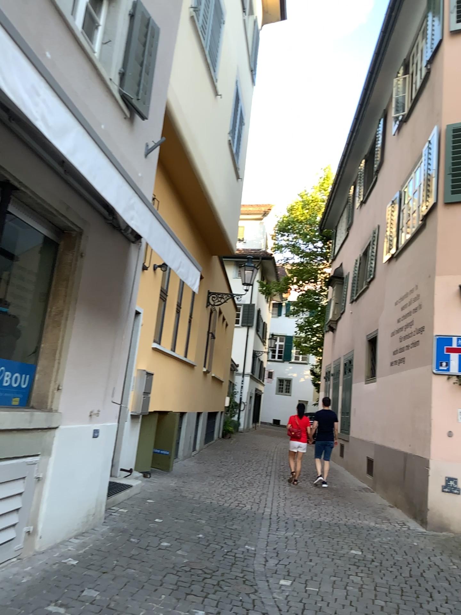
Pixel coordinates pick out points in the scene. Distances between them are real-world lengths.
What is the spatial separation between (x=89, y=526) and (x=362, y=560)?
2.66m

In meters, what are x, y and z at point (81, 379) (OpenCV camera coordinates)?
(-1.32, 0.70, 4.57)

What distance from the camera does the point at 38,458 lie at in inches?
154

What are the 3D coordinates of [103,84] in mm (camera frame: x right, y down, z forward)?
(-1112, -1907, 4496)

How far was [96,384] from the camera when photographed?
486 centimetres

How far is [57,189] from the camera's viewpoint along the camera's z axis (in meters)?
4.07

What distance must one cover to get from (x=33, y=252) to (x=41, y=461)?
1864mm

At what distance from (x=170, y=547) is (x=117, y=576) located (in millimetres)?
877

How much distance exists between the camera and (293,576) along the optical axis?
431cm

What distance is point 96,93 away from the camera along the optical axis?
4.32 metres

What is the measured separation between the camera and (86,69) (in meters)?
4.14

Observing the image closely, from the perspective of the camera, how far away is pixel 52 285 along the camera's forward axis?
14.2ft

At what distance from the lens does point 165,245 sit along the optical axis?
154 inches

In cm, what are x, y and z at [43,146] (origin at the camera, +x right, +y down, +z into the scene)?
(-134, -111, 367)

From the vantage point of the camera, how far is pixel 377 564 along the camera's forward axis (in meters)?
4.88
